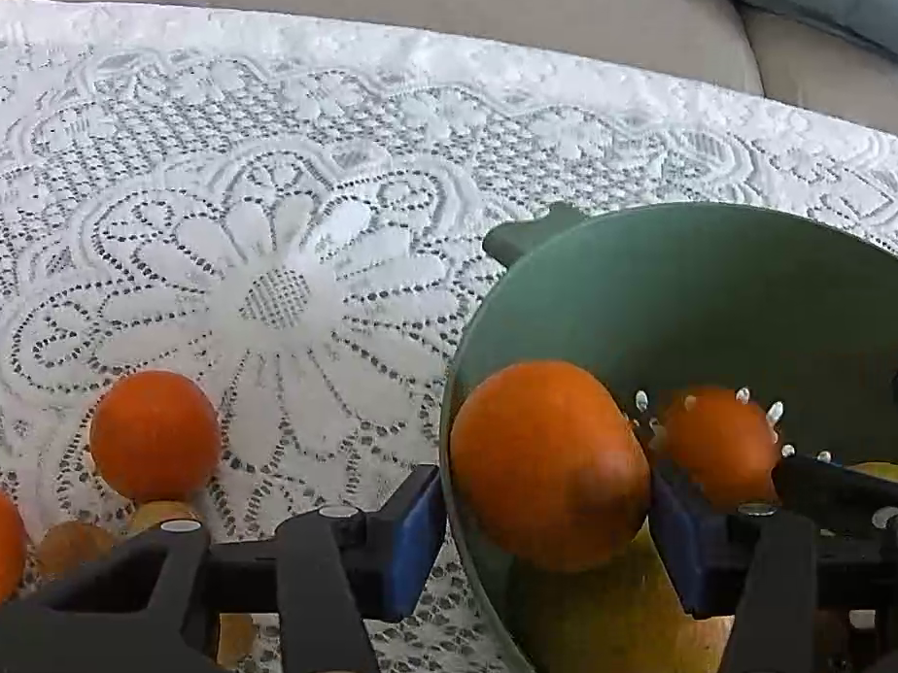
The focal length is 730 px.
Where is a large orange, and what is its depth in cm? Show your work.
Pixel: (550, 467)
Endpoints: (491, 375), (609, 559)
Size in the image = √((609 - 491)² + (559 - 375)²) = 219 px
Actual size ≈ 4.4 cm
Depth = focal length × actual size / size in the image = 730 × 4.4 / 219 = 14.7 cm
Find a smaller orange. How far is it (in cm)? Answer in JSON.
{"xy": [156, 423], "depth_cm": 19.4}
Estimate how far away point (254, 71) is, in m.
0.413
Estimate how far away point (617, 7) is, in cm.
58.6
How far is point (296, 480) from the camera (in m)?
0.227
